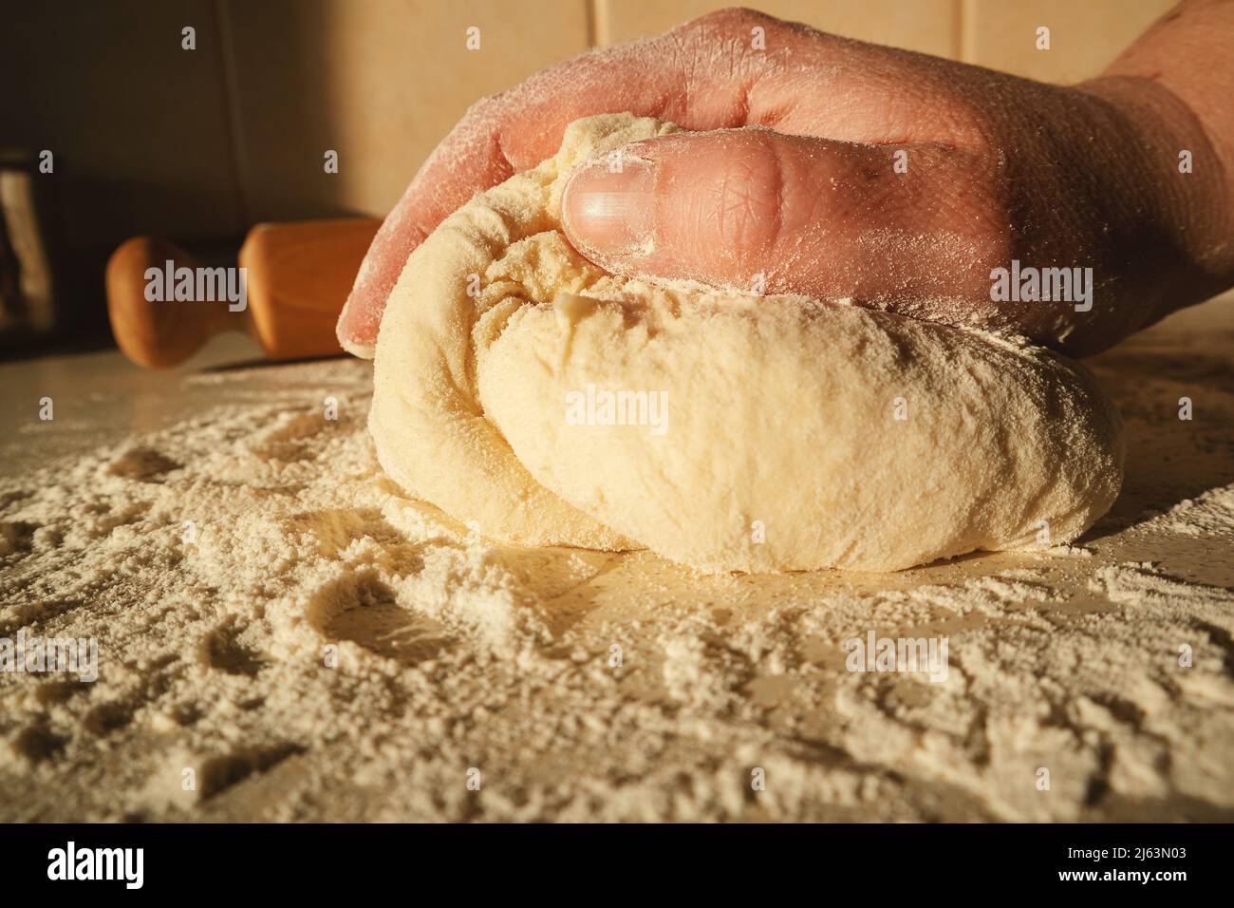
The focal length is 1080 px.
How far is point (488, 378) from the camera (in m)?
0.193
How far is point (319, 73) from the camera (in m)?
0.454
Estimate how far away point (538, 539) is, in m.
0.195
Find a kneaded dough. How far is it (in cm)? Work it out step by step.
Position in the image: (733, 410)
Edges: (382, 342), (1115, 484)
Size in the image = √((1115 − 382)² + (484 − 342)²) = 747 px
True size ≈ 12.5 cm
Depth = focal length × true size / size in the image = 1080 × 12.5 / 747 = 18.1 cm
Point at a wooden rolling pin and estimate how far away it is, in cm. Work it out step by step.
Position in the image: (272, 292)
Edges: (112, 316), (359, 267)
Size in the image = √((359 − 112)² + (316 − 267)²) = 252 px
True size ≈ 8.0 cm
Depth = focal length × true size / size in the image = 1080 × 8.0 / 252 = 34.3 cm
